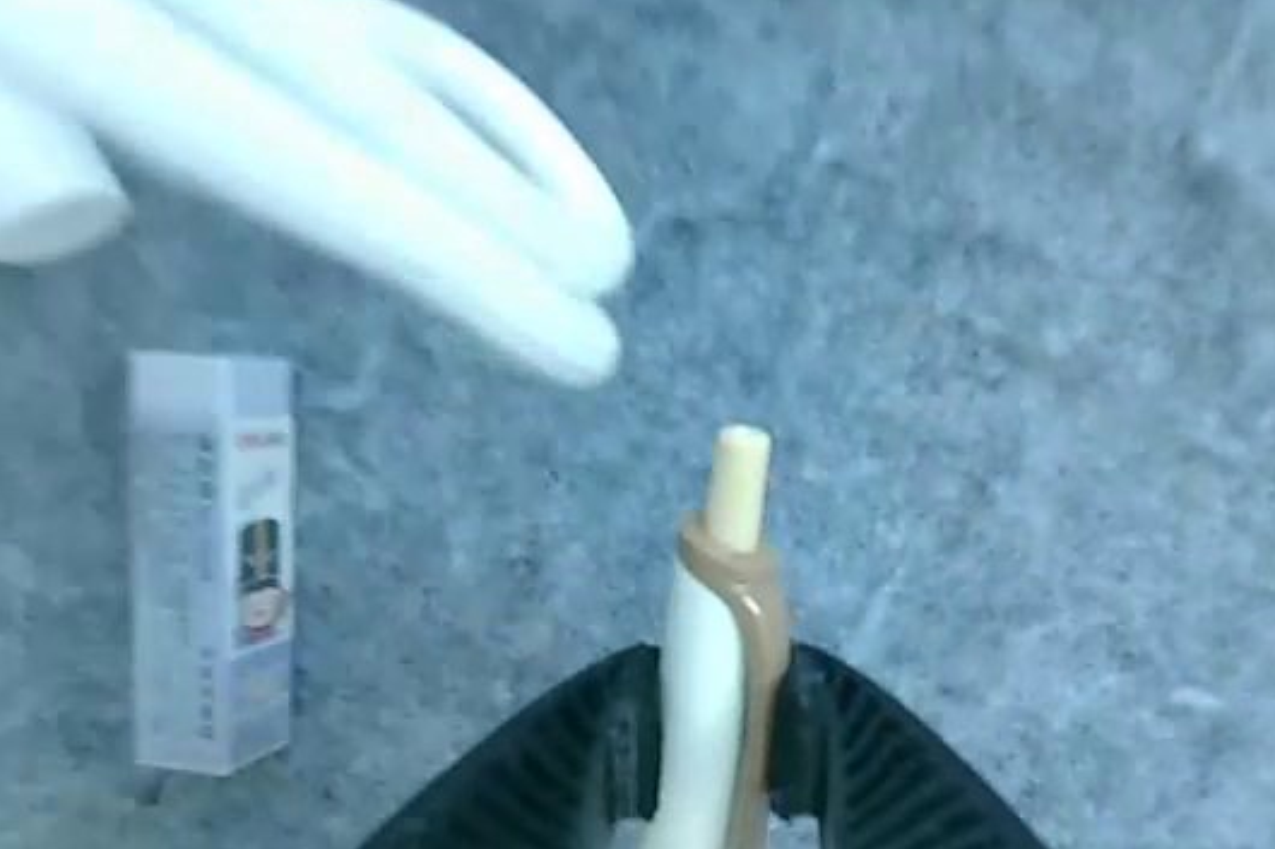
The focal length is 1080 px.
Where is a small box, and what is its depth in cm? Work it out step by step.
Location: (212, 556)
Edge pixels: (210, 354), (210, 775)
Size in pixels = 775 − 354 = 421 px
Real size ≈ 6.0 cm
Distance = focal length × real size / size in pixels = 1080 × 6.0 / 421 = 15.4 cm
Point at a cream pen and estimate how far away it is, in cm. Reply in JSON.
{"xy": [691, 806], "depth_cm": 12.4}
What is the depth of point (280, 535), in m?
0.164
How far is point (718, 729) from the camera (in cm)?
12.4
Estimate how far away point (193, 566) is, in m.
0.154
